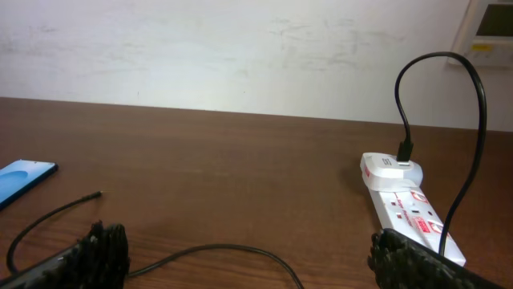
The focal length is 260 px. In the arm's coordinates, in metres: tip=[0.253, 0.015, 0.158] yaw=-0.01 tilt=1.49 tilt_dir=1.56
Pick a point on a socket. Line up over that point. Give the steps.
Socket: at (405, 201)
Where the gripper would land: below the picture
Error right in the picture ≈ 0.192 m
Error up in the picture ≈ 0.189 m
Picture right, in the arm's axes = (cos(yaw), sin(yaw)) = (cos(-0.01), sin(-0.01)) = (1.000, -0.010)
Picture up, in the arm's axes = (-sin(yaw), cos(yaw)) = (0.010, 1.000)
Move = error right × picture right + error up × picture up = 0.192 × (1.000, -0.010) + 0.189 × (0.010, 1.000) = (0.194, 0.187) m
Goal = tip + move = (0.253, 0.015) + (0.194, 0.187) = (0.447, 0.202) m
Distance to move = √(0.194² + 0.187²) = 0.269 m
Lined up before moving (within 0.02 m)? 0.269 ≥ 0.02, so no
